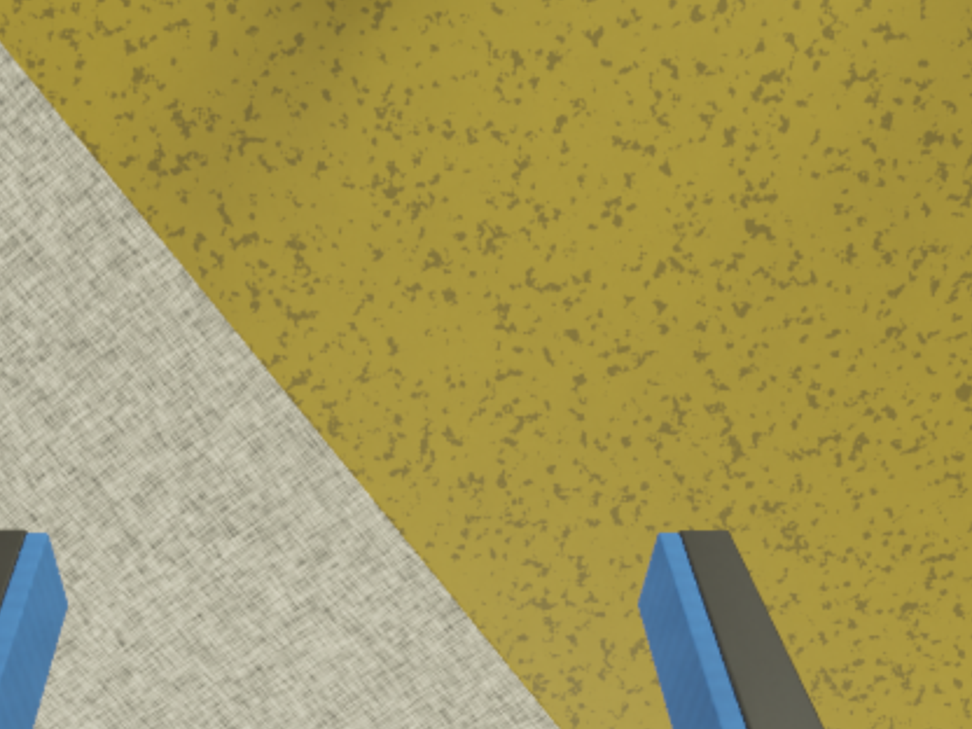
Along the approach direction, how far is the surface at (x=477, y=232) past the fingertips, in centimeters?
35 centimeters.
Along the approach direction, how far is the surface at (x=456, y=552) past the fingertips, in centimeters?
28 centimeters.
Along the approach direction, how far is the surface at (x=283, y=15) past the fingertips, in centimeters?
39 centimeters.
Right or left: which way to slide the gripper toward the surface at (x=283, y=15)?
Left.
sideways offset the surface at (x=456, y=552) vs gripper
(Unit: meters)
0.05 meters to the right.
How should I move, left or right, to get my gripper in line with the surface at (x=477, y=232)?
Right.
